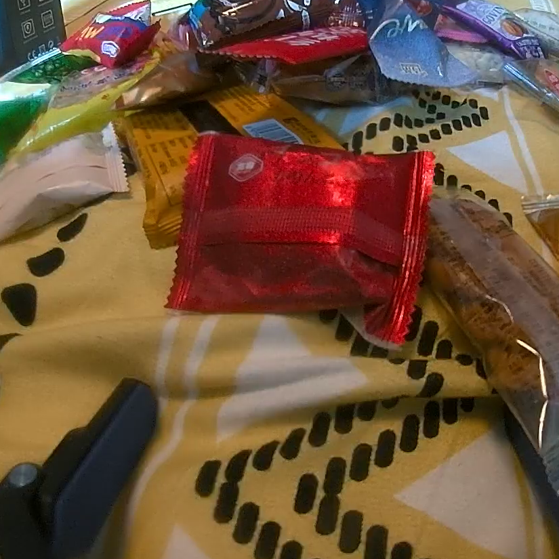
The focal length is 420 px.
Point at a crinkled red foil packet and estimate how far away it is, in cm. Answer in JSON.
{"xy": [286, 230], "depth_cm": 11.0}
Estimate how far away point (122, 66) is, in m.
0.20
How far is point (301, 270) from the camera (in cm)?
10.7
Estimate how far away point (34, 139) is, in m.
0.17
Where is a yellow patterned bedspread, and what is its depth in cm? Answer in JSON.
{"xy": [327, 538], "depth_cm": 7.6}
